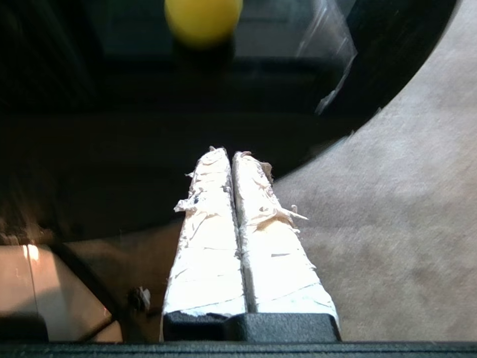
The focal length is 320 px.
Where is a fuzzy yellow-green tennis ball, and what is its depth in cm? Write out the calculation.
Location: (202, 20)
Edge pixels: (168, 24), (236, 24)
Size in the image = 236 - 168 = 68 px
Actual size ≈ 5.9 cm
Distance = focal length · actual size / size in the image = 320 · 5.9 / 68 = 27.8 cm
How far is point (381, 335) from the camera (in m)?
0.622
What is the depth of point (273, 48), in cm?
28.7
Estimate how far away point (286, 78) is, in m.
0.278
